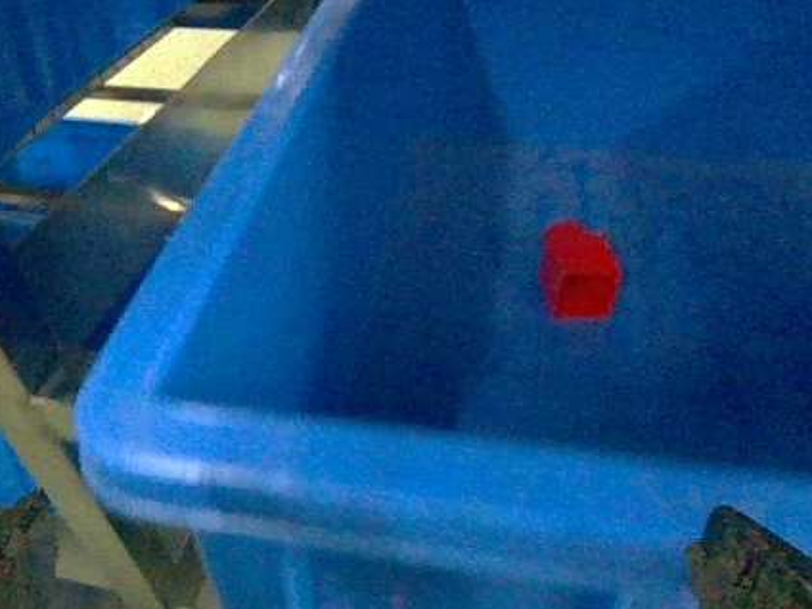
Horizontally, the small red block is offset from the gripper to the right.
The small red block sits 40 cm from the camera.
